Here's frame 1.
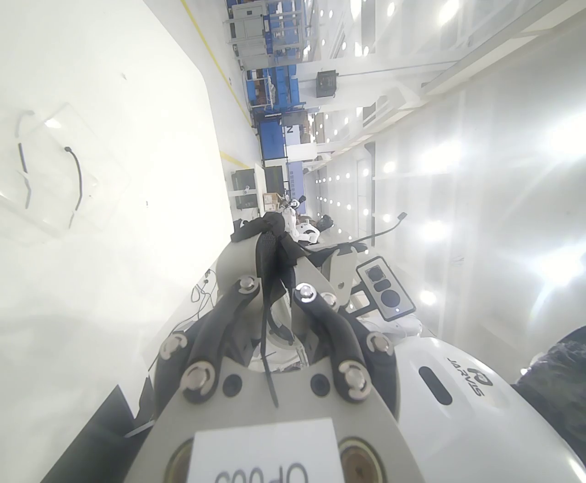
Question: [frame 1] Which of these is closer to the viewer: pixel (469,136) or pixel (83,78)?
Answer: Pixel (83,78) sits closer.

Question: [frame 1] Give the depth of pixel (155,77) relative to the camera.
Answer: 0.43 metres or so.

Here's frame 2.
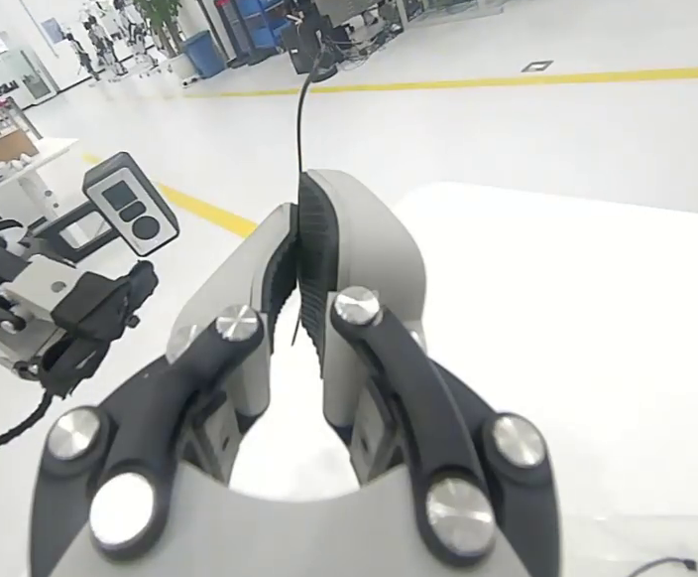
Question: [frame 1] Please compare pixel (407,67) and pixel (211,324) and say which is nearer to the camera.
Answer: Pixel (211,324), by the look of it.

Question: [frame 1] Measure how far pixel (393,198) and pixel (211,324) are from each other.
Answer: About 6.13 metres.

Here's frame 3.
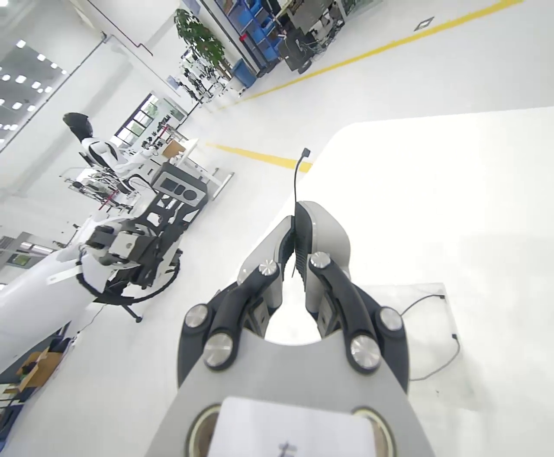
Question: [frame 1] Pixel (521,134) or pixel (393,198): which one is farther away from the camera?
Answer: That would be pixel (393,198).

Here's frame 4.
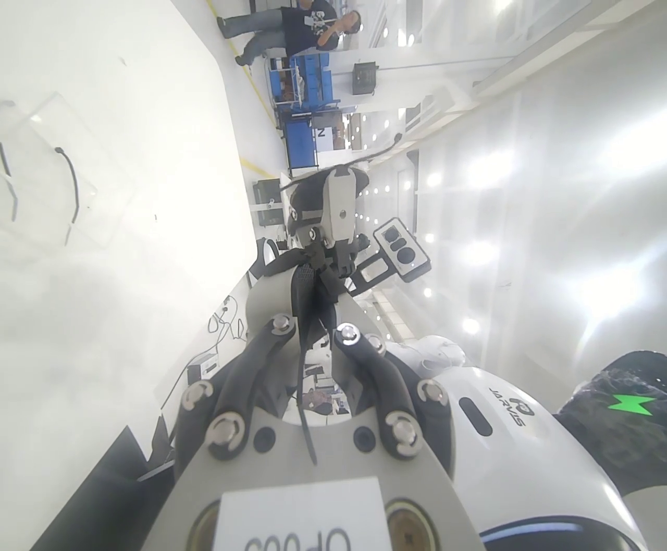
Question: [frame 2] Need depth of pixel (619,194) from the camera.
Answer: I'd estimate 1.46 metres.

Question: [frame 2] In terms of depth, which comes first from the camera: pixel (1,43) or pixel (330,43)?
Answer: Pixel (330,43), I think.

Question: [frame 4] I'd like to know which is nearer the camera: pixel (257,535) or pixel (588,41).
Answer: It looks like pixel (257,535) is nearer.

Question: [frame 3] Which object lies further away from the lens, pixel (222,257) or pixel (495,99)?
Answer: Pixel (222,257) is farther.

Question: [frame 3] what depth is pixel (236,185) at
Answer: It's 2.43 metres away.

